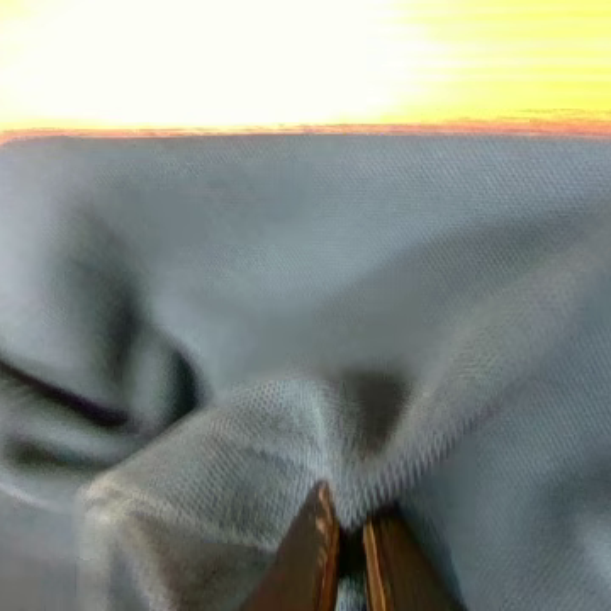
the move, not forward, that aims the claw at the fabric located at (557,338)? 40 millimeters to the right / 18 millimeters up
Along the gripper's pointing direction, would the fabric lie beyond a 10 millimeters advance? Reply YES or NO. YES
